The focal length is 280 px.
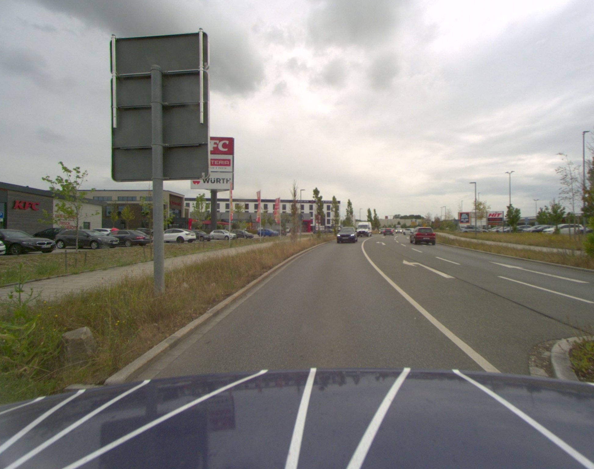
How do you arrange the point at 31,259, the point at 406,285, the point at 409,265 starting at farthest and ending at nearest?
the point at 31,259, the point at 409,265, the point at 406,285

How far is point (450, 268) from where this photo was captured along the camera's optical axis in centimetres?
1062

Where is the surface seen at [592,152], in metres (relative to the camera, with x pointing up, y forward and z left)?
(3.29, 10.28, -11.84)

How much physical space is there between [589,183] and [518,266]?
412 cm

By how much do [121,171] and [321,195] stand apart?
27.4 m

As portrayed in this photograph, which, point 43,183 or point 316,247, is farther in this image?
point 316,247

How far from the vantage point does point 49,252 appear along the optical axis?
1767 cm

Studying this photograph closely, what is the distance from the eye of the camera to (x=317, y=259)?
14.4 metres

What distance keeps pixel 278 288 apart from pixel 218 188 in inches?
2018

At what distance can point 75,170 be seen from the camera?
14.0 meters

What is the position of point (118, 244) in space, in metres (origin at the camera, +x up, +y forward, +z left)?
(-0.75, 22.11, 13.51)

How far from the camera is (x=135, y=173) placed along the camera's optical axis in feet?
22.8

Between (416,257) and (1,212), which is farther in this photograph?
(1,212)

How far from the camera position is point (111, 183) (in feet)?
23.0

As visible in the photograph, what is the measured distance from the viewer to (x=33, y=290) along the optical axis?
749cm

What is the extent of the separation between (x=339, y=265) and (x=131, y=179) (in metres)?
8.26

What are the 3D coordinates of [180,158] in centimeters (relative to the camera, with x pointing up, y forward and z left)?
(183, 679, 274)

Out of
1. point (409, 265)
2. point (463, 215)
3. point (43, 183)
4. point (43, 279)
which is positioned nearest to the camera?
point (43, 279)

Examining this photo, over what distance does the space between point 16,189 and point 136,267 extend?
113ft

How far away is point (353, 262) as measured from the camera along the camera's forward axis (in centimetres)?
1307

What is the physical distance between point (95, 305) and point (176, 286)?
2.35 metres

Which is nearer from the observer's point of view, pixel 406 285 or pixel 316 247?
pixel 406 285

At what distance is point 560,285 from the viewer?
25.0 ft
